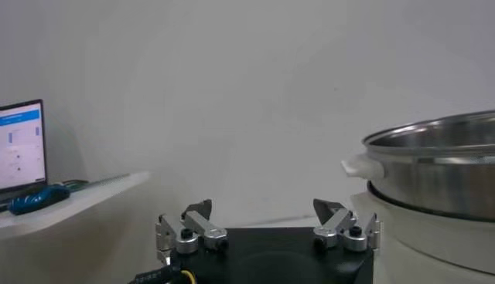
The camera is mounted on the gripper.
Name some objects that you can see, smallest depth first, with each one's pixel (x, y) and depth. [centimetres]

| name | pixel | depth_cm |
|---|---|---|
| stainless steel steamer pot | [445, 166] | 25.1 |
| blue computer mouse | [49, 195] | 43.0 |
| laptop | [22, 148] | 69.5 |

